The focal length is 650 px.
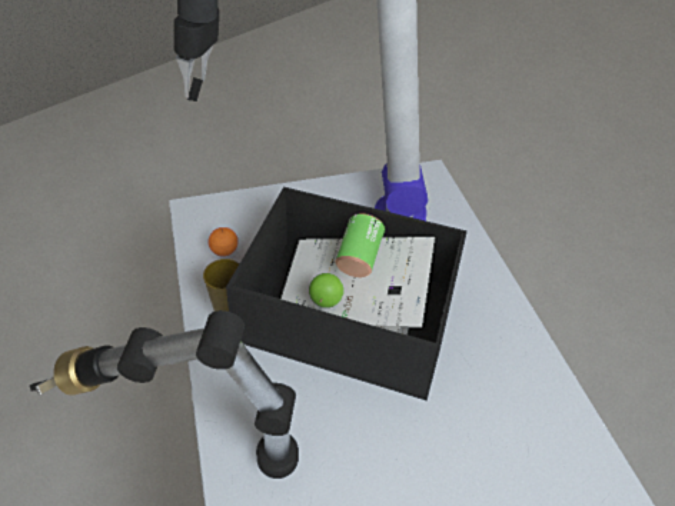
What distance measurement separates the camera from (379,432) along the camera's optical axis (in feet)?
3.970

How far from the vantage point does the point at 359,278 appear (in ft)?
4.281

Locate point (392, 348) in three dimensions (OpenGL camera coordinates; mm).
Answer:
(97, -167, -1172)

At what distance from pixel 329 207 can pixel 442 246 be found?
0.825 ft

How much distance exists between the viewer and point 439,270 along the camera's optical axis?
4.667ft

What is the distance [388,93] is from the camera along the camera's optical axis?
4.212 ft

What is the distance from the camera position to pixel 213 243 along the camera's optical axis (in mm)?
1437

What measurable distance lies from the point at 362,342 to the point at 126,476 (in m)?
1.179

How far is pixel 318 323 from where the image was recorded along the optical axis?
1190 mm

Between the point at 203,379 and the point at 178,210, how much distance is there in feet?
1.584

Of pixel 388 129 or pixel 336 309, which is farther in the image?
pixel 388 129

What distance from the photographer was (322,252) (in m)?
1.378

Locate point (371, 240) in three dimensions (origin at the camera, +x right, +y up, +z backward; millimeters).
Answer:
(66, 25, -1274)

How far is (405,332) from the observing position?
1298mm

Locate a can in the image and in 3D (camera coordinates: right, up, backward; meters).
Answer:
[359, 246], at (0.043, 0.014, -1.259)

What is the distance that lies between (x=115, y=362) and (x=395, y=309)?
515mm
